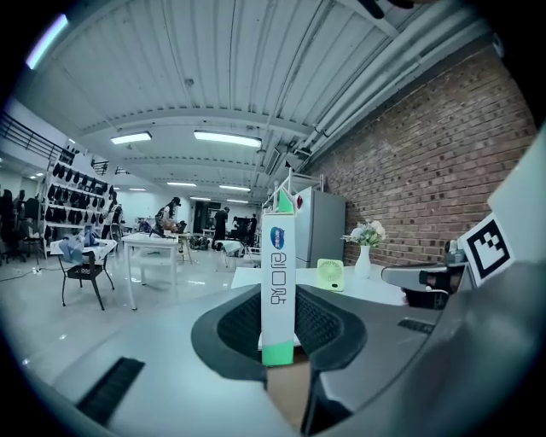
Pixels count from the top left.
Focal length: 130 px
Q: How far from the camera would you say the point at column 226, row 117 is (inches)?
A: 65 inches.
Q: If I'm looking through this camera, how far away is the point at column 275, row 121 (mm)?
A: 1825 millimeters.
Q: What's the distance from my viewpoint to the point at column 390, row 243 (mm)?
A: 962 millimeters.
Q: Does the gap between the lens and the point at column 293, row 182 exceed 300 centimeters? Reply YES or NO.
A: NO.
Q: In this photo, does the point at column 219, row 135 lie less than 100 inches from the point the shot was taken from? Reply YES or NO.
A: YES.
